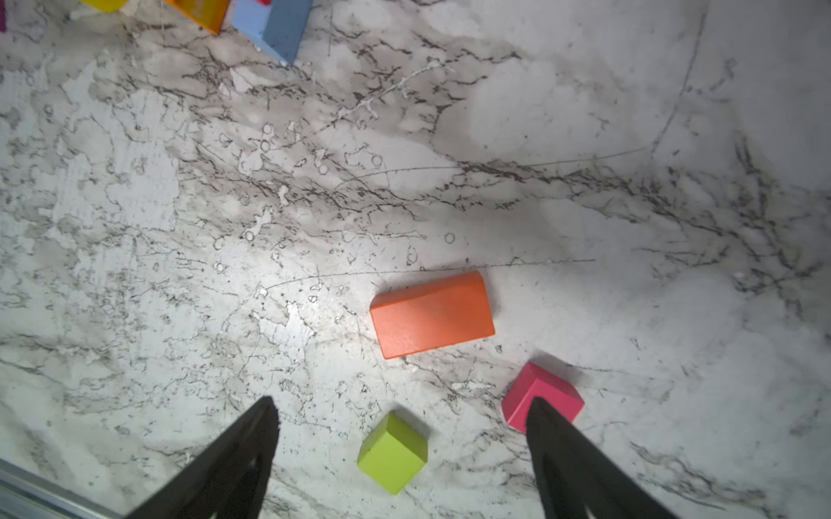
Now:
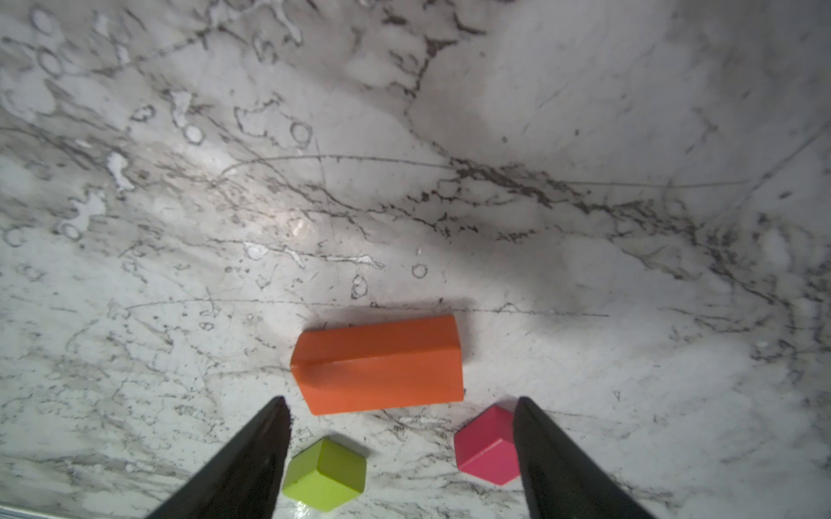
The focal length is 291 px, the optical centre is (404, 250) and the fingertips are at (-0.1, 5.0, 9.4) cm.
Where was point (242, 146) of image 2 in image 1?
[346, 172]
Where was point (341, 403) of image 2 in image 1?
[405, 346]
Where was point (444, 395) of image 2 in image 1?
[479, 329]
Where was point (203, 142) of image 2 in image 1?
[327, 173]
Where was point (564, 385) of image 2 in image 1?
[583, 335]
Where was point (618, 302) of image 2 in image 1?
[597, 247]
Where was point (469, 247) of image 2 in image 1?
[479, 216]
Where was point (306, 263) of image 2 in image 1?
[378, 240]
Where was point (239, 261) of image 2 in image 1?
[338, 244]
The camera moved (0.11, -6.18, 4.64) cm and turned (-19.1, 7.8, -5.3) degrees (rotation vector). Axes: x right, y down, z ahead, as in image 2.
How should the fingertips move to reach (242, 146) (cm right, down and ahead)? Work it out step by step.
Same point in image 1: (346, 172)
Lens distortion: small
Corrected for the turn = (346, 172) rotated by (19.1, -7.8, 5.3) degrees = (303, 38)
Parallax in y = 38 - 146 = -108 px
Pixels from centre = 38 - 250 = -212 px
Depth = (focal length * move down - pixels from centre * move ahead) / parallax = (291 * (-6.18) - (-212) * 4.64) / (-108) = (-1798.38 - (-983.68)) / (-108) = -814.7 / (-108) = 7.5 cm
Right of the camera: about -4.2 cm
Down from the camera: about -2.5 cm
Offset = (right, down, depth) - fingertips = (-4.2, -2.5, 7.5) - (-0.1, 5.0, 9.4) = (-4.1, -7.5, -1.9) cm
If I closed now, would that point be between the fingertips? no
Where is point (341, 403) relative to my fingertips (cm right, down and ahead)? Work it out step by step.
Same point in image 1: (405, 346)
Lens distortion: small
Corrected for the turn = (405, 346) rotated by (19.1, -7.8, 5.3) degrees = (362, 244)
Parallax in y = 244 - 403 = -159 px
Pixels from centre = 244 - 250 = -6 px
Depth = (focal length * move down - pixels from centre * move ahead) / parallax = (291 * (-6.18) - (-6) * 4.64) / (-159) = (-1798.38 - (-27.84)) / (-159) = -1770.54 / (-159) = 11.1 cm
Right of the camera: about -2.4 cm
Down from the camera: about 5.5 cm
Offset = (right, down, depth) - fingertips = (-2.4, 5.5, 11.1) - (-0.1, 5.0, 9.4) = (-2.3, 0.5, 1.7) cm
If I closed now, would that point be between the fingertips? maybe
